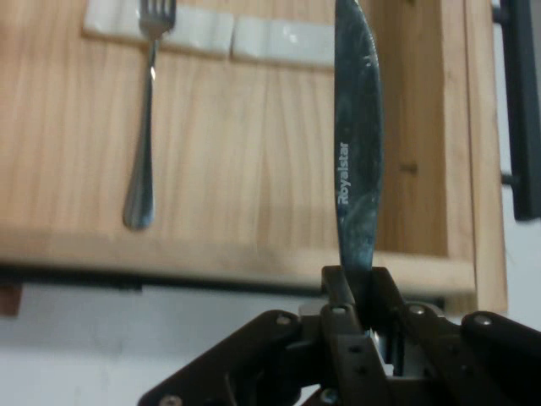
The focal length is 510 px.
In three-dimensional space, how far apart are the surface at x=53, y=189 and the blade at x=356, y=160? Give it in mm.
275
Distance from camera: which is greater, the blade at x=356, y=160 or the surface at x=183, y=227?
surface at x=183, y=227
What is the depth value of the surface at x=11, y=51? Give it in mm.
402
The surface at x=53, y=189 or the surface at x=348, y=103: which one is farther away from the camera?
surface at x=53, y=189
